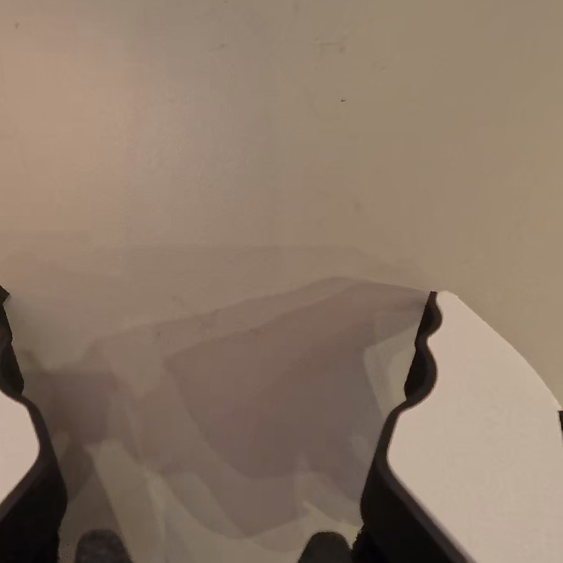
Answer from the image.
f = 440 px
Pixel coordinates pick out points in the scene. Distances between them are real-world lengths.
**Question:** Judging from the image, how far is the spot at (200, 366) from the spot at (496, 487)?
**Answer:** Approx. 8.3 cm.

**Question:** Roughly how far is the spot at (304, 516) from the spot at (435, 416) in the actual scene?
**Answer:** Approx. 6.6 cm.

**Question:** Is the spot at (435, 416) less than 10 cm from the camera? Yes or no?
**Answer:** Yes.

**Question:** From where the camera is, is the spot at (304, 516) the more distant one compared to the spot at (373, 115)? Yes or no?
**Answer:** No.

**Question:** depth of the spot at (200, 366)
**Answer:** Approx. 13.2 cm.

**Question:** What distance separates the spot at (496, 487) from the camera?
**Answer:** Approx. 7.3 cm.

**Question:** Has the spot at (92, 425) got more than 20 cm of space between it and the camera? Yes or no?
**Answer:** No.

